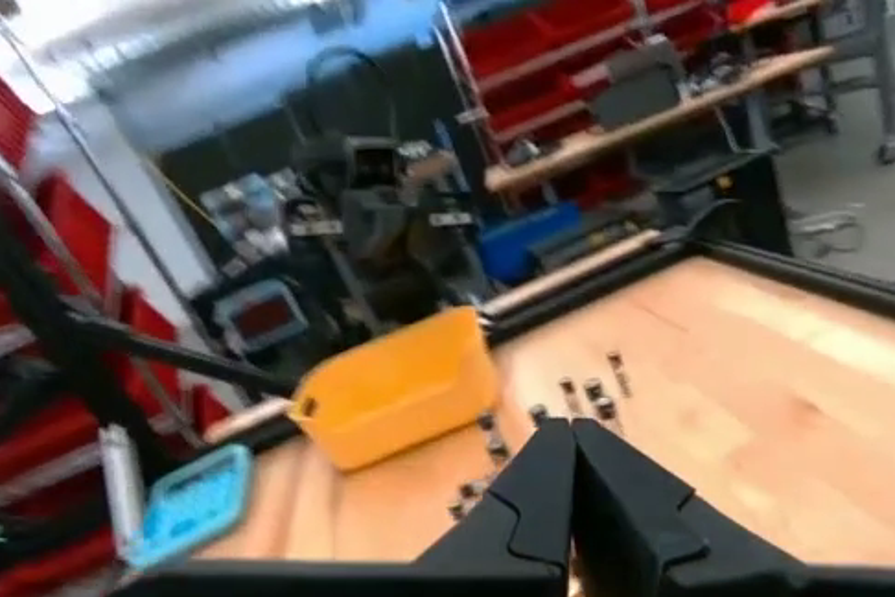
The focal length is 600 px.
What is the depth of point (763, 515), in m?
0.342
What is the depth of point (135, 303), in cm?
187.4
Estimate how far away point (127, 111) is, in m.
3.397
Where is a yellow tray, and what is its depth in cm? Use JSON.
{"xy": [431, 397], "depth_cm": 55.0}
